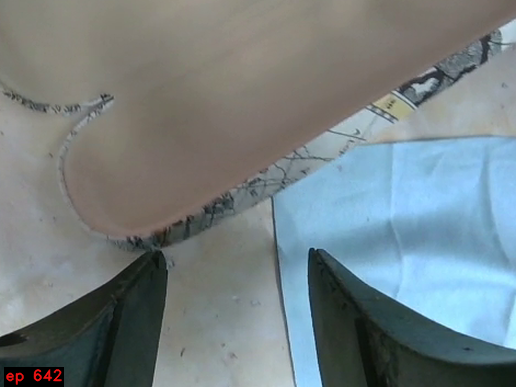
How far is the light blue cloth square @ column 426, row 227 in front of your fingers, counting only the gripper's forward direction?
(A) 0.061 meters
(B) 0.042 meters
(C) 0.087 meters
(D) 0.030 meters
(D) 0.030 meters
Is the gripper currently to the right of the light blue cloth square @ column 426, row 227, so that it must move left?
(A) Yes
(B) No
(B) No
